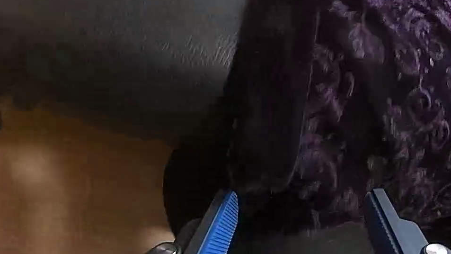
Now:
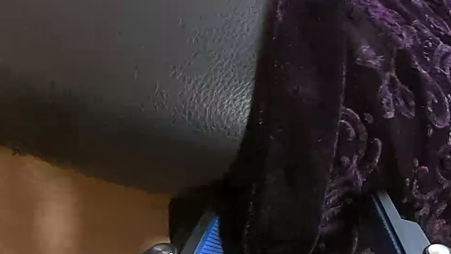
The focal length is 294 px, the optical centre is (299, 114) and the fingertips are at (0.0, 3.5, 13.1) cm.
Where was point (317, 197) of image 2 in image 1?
[294, 121]
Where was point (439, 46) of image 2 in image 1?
[409, 11]
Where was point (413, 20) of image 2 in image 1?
out of view
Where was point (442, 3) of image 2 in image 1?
out of view
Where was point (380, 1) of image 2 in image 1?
out of view
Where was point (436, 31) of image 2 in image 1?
[407, 0]
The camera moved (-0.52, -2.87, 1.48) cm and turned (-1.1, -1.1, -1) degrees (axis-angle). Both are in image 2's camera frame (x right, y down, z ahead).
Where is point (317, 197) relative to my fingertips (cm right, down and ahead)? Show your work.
In image 1: (294, 121)
Lens distortion: small
With the camera's turn undone = (294, 121) rotated by (1.1, 1.1, 1) degrees = (300, 115)
Disparity in y = 115 - 197 = -82 px
Pixels from centre = 115 - 114 = 1 px
Depth = (focal length * move down - pixels from centre * move ahead) / disparity = (294 * (-2.87) - 1 * 1.48) / (-82) = (-843.78 - 1.48) / (-82) = -845.26 / (-82) = 10.3 cm
Right of the camera = (x - centre x) * depth / focal length = (317 - 299) * 10.3 / 294 = 0.6 cm
Down from the camera = (y - centre y) * depth / focal length = (197 - 114) * 10.3 / 294 = 2.9 cm
From the fingertips = (right, down, depth) - fingertips = (0.6, 2.9, 10.3) - (0.0, 3.5, 13.1) = (0.6, -0.6, -2.8) cm
Is that point where the fingertips would close? maybe
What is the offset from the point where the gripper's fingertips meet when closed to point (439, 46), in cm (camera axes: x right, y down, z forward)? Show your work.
In image 1: (409, 11)
Lens distortion: too large to triangulate
Estimated depth ≈ 14.6 cm
Right of the camera ≈ 7.7 cm
Down from the camera ≈ -3.7 cm
From the fingertips = (right, down, depth) - fingertips = (7.7, -3.7, 14.6) - (0.0, 3.5, 13.1) = (7.7, -7.2, 1.5) cm
Is that point where the fingertips would close? no
